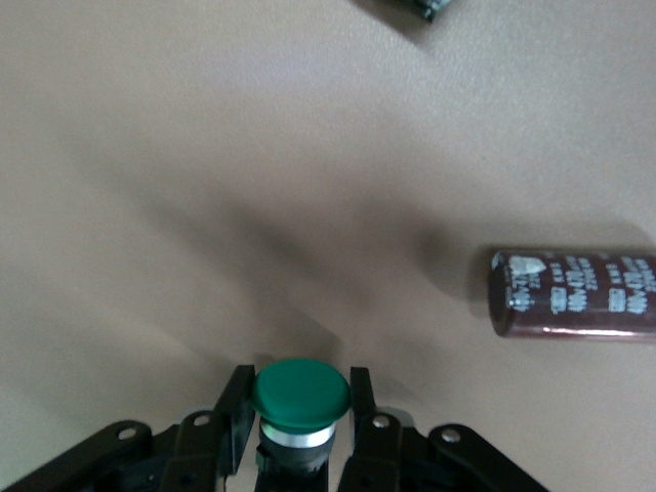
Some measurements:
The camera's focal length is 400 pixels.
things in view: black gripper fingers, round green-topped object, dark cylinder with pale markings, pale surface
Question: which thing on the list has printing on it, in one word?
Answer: cylinder

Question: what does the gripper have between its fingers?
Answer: there's an object with a round green top and a silver band between its fingers.

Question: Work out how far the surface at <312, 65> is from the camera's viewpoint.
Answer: ~13.3 centimeters

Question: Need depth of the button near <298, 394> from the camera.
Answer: ~14.6 centimeters

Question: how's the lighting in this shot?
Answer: dim, with soft shadows

